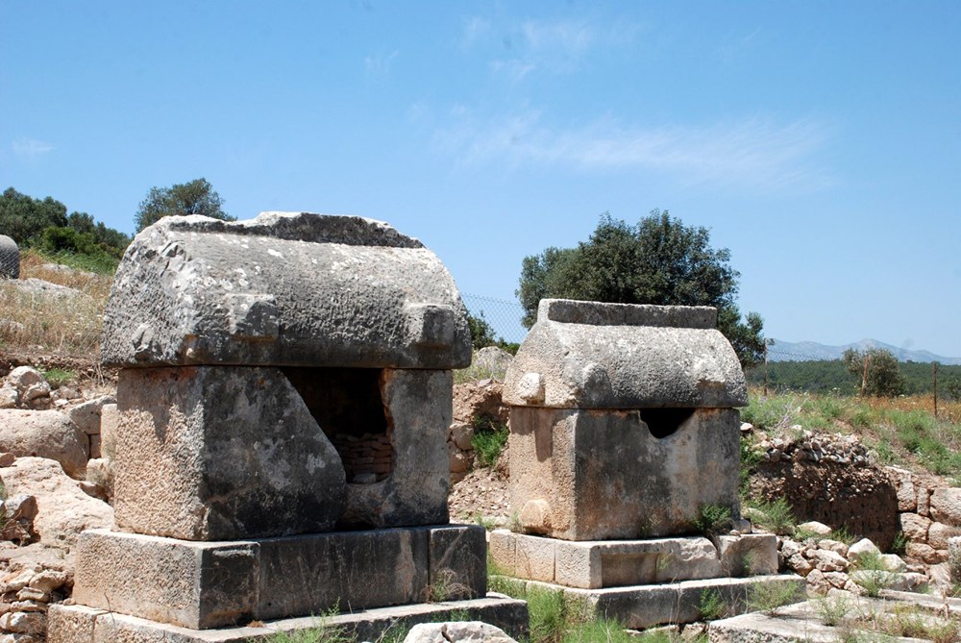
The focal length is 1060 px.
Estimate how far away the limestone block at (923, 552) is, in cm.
1093.8
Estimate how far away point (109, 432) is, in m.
7.074
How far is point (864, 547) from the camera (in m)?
8.391
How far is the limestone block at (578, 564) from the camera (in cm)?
655.9
